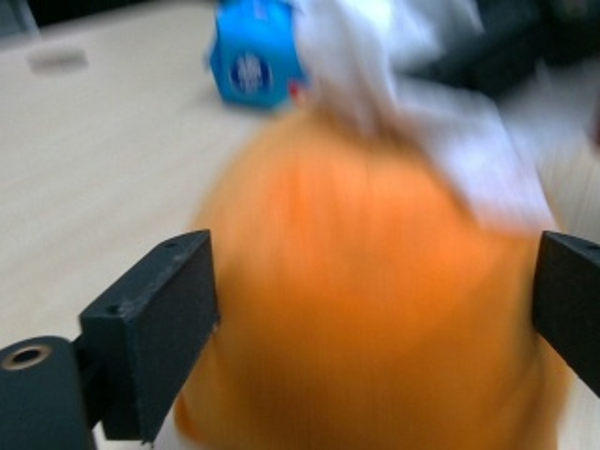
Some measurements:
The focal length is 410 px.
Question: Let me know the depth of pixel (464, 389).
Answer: 78 millimetres

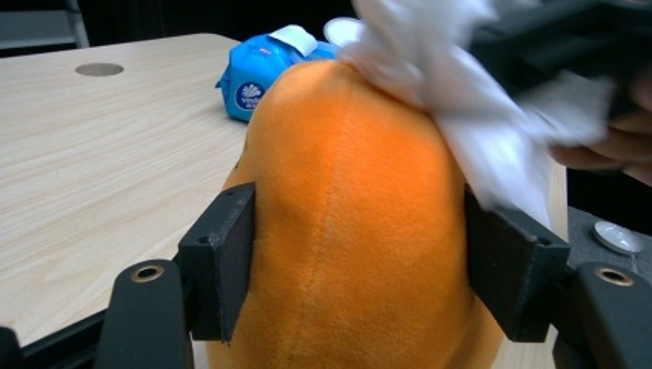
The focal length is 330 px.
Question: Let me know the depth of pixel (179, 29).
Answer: 1399 millimetres

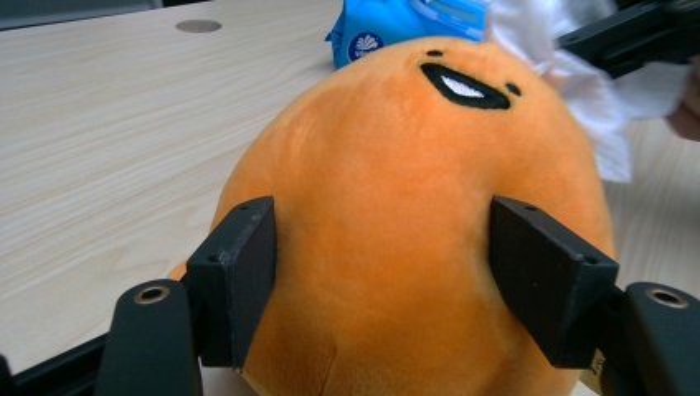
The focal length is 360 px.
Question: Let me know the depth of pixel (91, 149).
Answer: 223 millimetres

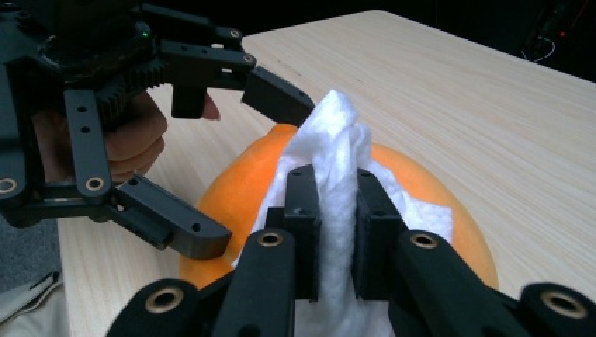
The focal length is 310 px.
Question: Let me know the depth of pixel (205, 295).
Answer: 62 millimetres

